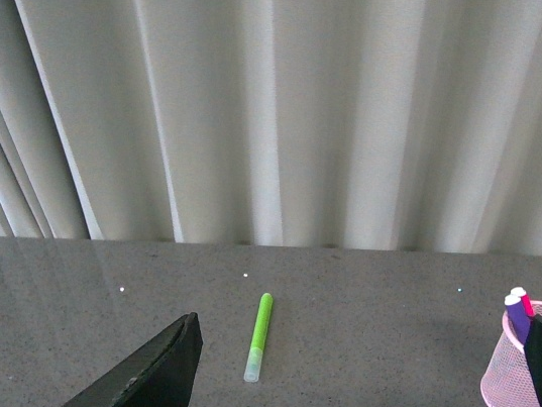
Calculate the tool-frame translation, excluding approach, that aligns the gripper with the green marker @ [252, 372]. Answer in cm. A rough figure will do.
Move 8 cm to the left and 26 cm down.

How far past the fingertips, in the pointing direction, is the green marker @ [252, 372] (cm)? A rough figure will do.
Approximately 23 cm.

